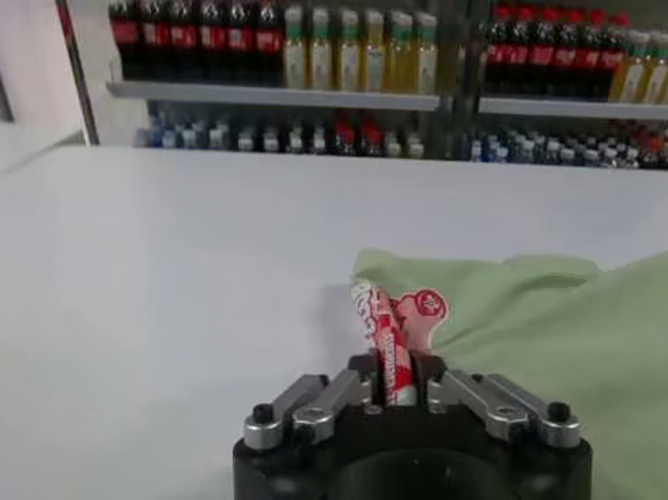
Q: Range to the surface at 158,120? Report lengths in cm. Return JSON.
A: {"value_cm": 148.6}
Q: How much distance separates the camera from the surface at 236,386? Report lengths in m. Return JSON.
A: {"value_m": 0.214}
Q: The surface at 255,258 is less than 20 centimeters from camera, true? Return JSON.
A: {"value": false}
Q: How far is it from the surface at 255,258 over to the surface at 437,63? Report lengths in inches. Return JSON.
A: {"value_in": 43.9}
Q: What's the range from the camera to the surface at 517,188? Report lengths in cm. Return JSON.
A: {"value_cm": 44.8}
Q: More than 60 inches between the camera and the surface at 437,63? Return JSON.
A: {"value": false}
